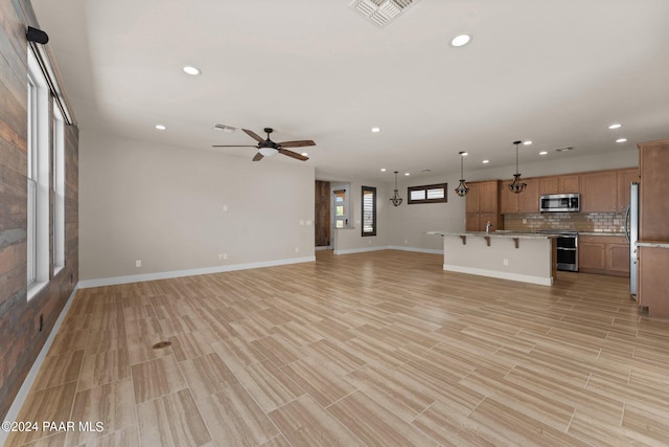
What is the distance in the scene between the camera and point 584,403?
172cm

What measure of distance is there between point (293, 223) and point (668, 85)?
678cm

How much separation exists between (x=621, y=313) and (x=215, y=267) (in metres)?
6.89

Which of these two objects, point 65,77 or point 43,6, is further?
point 65,77

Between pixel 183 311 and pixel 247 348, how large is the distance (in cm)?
155

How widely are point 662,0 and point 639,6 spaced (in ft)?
0.37

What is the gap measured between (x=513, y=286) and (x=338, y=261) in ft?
14.3

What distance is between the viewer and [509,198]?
7.34 metres

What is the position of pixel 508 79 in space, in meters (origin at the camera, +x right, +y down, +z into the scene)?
(1.88, -1.55, 2.87)

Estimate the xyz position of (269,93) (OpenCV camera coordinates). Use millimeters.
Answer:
(-787, -1561, 3207)

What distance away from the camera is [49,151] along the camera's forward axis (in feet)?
9.20

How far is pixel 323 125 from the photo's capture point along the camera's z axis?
432cm

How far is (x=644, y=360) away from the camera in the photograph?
225 centimetres

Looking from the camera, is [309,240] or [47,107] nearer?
[47,107]

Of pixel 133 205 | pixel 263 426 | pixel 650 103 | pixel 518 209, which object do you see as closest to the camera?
pixel 263 426

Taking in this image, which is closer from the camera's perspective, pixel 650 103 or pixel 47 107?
pixel 47 107

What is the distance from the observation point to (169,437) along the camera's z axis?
1.46 m

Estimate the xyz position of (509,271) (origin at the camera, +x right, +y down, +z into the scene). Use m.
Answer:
(3.49, 0.96, 5.31)

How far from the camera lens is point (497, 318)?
126 inches

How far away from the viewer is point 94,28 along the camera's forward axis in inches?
83.8

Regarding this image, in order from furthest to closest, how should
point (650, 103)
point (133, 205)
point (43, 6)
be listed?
1. point (133, 205)
2. point (650, 103)
3. point (43, 6)

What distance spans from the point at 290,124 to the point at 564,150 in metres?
5.90

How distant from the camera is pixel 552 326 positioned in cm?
297
